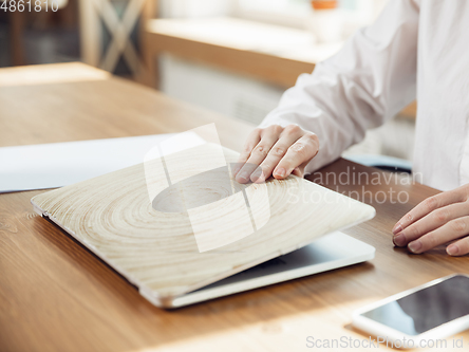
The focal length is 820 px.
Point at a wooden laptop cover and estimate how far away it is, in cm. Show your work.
Position in the image: (171, 235)
Endpoints: (38, 212), (374, 212)
Apparent span = 374 − 38 = 336 px
True span ≈ 36.0 cm
Depth = focal length × true span ÷ apparent span = 820 × 36.0 ÷ 336 = 87.9 cm
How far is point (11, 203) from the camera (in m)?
1.069
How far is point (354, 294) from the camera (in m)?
0.835
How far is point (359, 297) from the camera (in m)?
0.829
